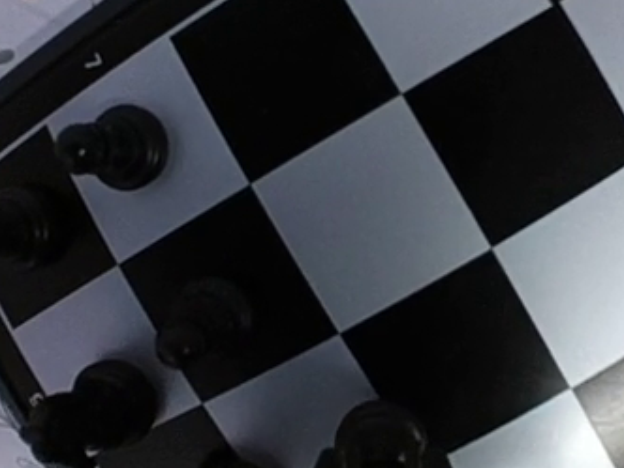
the camera and the point at (500, 463) more than 0.27 meters apart? no
The point at (337, 108) from the point at (500, 463), distance (m)? No need to be exact. Number only. 0.07
how about the point at (320, 17), is it farther than 0.05 meters from the camera yes
